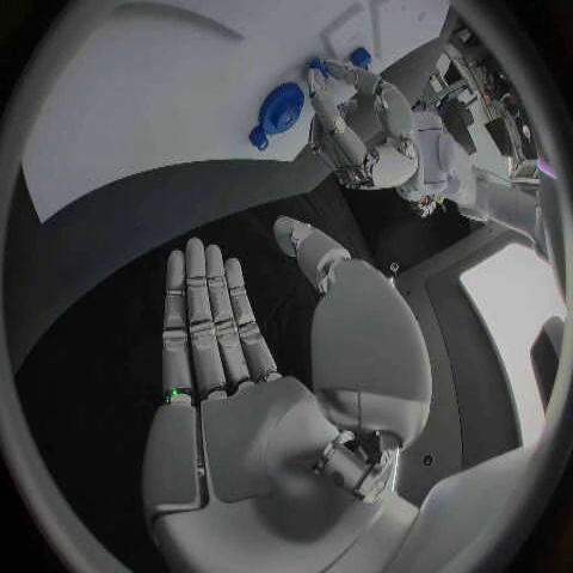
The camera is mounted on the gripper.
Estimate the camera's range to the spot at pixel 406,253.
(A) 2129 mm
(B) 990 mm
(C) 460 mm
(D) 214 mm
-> A
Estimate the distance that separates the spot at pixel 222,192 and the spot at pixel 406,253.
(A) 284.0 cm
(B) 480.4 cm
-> A
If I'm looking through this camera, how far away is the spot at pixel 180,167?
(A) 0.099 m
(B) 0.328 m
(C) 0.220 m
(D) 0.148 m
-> D
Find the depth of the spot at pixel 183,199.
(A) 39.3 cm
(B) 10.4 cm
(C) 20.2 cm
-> C
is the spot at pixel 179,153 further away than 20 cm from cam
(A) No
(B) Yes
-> A
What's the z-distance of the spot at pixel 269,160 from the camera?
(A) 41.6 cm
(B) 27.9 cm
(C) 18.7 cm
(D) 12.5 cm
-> B
